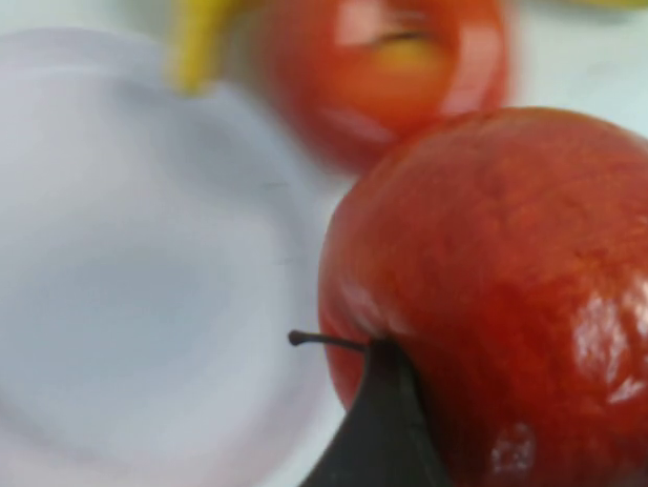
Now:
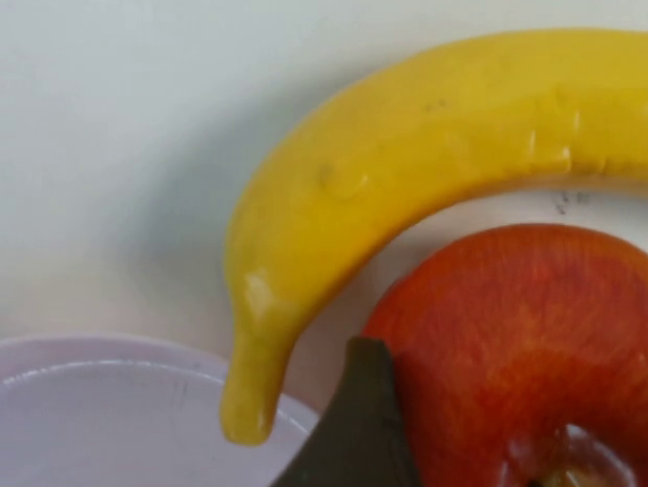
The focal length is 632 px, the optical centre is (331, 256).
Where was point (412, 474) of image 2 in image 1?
on the gripper
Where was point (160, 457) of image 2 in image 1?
[132, 164]
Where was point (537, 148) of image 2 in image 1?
out of view
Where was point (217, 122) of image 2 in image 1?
out of view
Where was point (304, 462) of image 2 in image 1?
on the gripper
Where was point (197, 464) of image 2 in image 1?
[161, 170]
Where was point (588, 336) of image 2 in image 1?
out of view
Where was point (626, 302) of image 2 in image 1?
out of view
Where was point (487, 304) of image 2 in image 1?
out of view
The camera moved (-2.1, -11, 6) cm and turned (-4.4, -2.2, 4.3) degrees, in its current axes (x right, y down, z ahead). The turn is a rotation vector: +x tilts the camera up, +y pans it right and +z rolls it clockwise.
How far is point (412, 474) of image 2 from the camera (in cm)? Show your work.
In image 1: it moves with the camera, so can't triangulate
Depth ≈ 6.9 cm
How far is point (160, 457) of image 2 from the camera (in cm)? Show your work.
In image 1: (132, 164)
Lens distortion: small
Without the rotation = (132, 164) rotated by (4.4, 2.2, -4.3) degrees = (148, 130)
Parallax in y = 130 − 457 = -327 px
Pixels from centre = 130 − 256 = -126 px
Depth = (focal length × move down − pixels from centre × move ahead) ÷ parallax = (632 × (-11) − (-126) × 6) ÷ (-327) = (-6952 − (-756)) ÷ (-327) = -6196 ÷ (-327) = 18.9 cm
